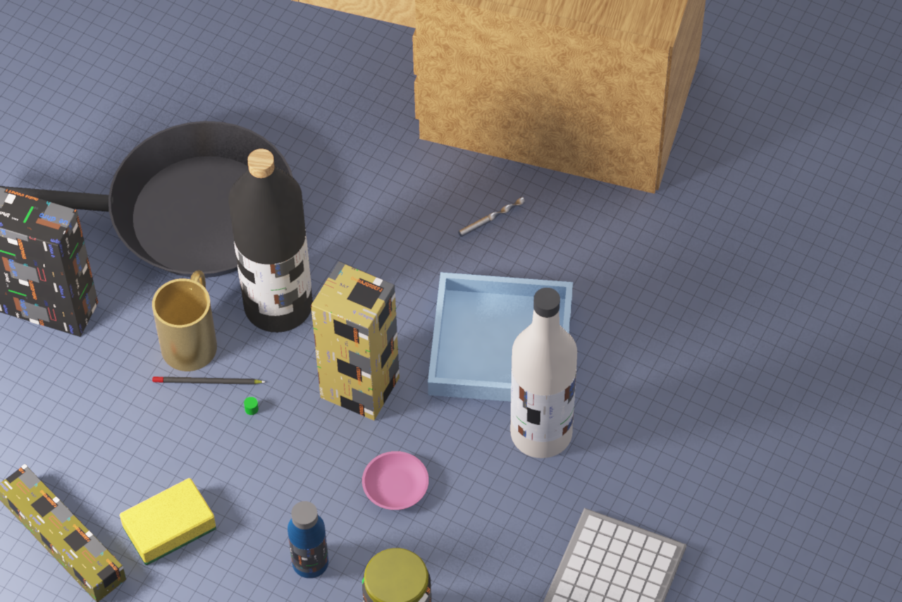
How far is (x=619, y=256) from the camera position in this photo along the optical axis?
3.304 metres

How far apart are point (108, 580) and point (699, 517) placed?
2.321 feet

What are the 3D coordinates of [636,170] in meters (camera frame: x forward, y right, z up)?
(3.326, 0.240, 0.168)

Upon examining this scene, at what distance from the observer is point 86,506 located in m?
3.116

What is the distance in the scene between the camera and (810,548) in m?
3.076

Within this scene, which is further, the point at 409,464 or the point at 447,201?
the point at 447,201

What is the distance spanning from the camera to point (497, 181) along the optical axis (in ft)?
11.054

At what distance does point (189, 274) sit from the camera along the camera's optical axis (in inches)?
127.98

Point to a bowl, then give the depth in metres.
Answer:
(395, 480), 3.126 metres

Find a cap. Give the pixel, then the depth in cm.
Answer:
(251, 405), 317.0 cm

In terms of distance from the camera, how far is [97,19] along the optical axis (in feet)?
11.554

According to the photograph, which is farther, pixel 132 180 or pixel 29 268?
pixel 132 180

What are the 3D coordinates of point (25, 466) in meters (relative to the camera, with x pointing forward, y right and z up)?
(3.102, -0.512, -0.199)

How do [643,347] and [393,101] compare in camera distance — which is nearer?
[643,347]

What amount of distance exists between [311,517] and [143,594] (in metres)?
0.242

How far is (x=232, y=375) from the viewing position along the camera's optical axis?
3214 mm

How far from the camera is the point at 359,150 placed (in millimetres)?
3398

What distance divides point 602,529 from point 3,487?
0.718 metres

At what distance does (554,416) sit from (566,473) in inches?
3.94
